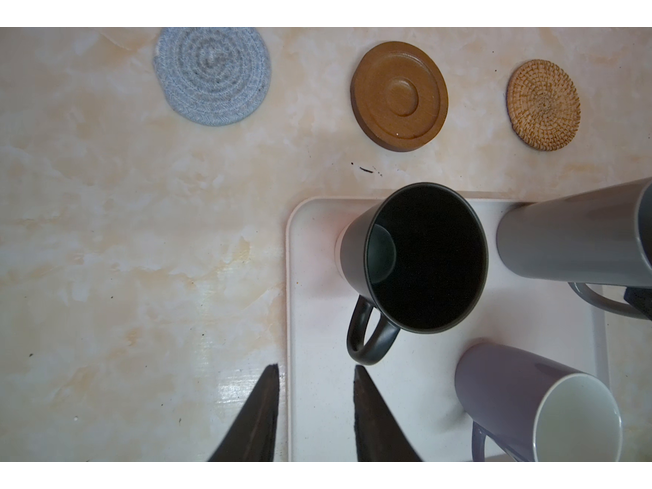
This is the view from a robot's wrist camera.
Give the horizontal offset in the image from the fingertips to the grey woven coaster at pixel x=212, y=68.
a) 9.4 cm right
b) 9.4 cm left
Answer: b
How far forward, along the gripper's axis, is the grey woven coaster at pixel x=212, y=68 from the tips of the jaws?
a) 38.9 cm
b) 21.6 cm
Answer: b
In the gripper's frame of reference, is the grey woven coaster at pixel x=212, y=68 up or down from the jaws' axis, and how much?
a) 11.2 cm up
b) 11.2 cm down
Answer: a
